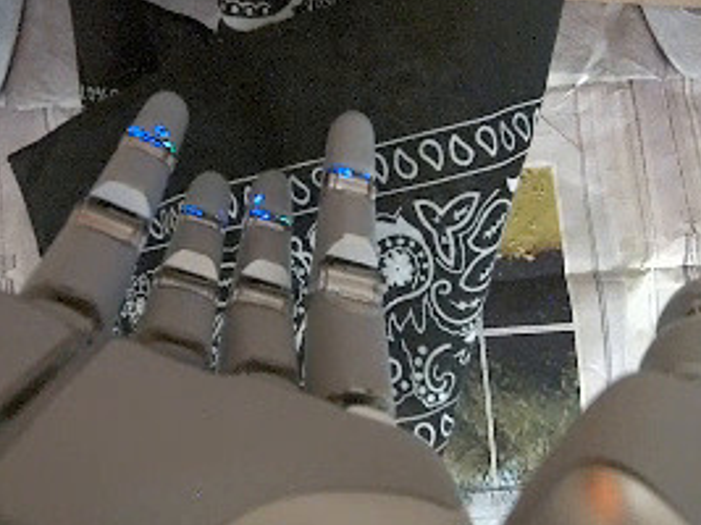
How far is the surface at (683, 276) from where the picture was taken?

About 493 mm from the camera.

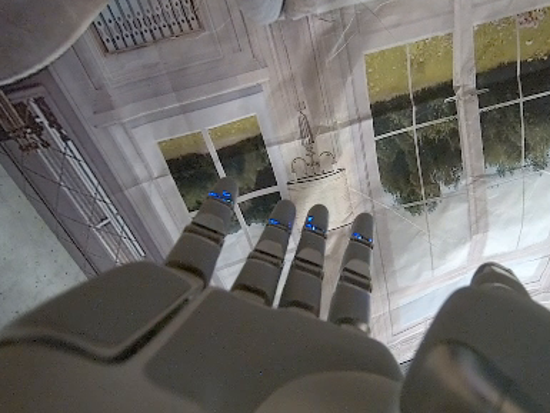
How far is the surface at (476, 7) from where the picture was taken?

About 482 mm from the camera.

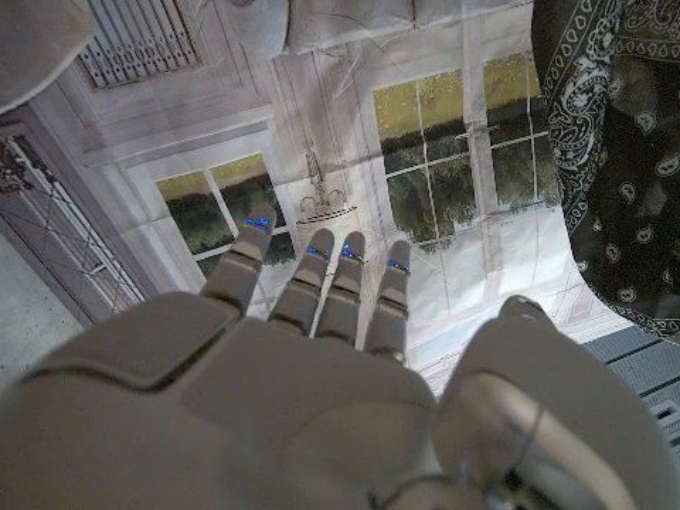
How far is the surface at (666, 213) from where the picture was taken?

About 287 mm from the camera.

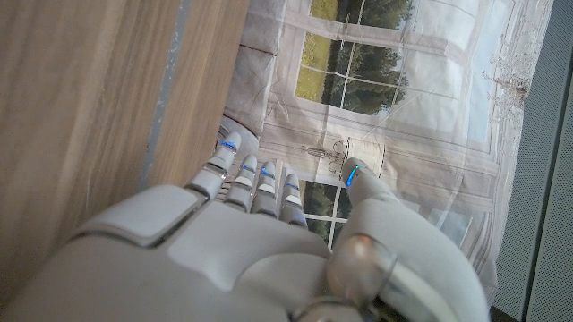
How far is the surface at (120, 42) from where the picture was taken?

About 144 mm from the camera.

